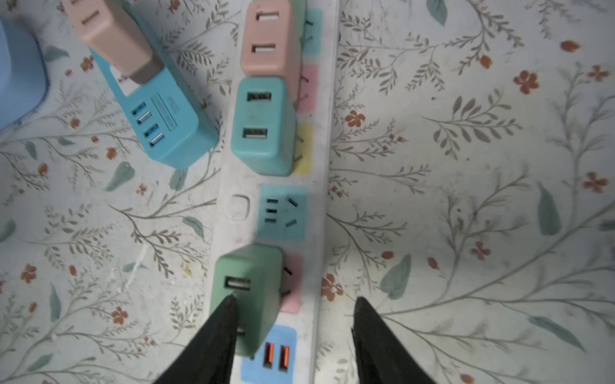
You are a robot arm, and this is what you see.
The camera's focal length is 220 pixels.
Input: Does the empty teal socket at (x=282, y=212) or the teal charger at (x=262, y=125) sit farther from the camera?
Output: My answer is the empty teal socket.
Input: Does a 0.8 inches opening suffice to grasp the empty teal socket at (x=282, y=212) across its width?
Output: Nope
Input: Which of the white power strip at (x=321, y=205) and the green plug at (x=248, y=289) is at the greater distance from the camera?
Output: The white power strip is further away.
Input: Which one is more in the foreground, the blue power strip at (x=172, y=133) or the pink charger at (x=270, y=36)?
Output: The pink charger is closer to the camera.
